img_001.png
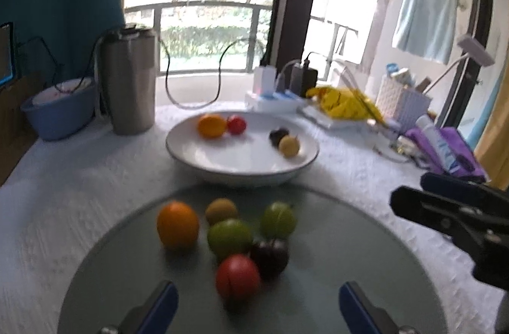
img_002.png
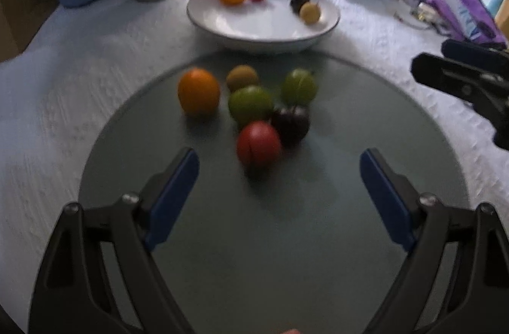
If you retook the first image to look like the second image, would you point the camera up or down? down
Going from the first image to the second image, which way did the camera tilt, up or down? down
